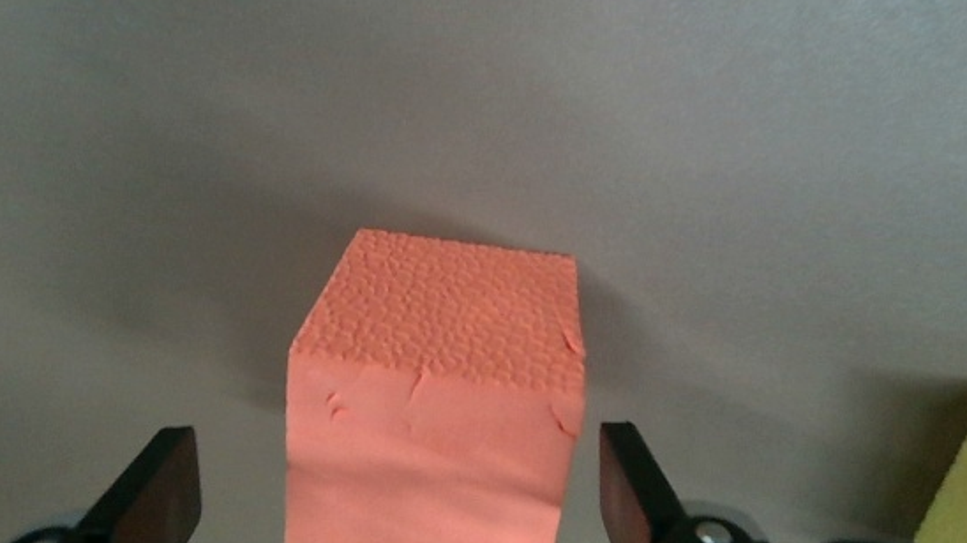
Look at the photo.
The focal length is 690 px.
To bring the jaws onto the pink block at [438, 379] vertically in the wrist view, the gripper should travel 2.8 cm up.
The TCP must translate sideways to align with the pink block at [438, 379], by 0.9 cm to the right.
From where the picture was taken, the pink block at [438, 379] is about 12.6 cm away.
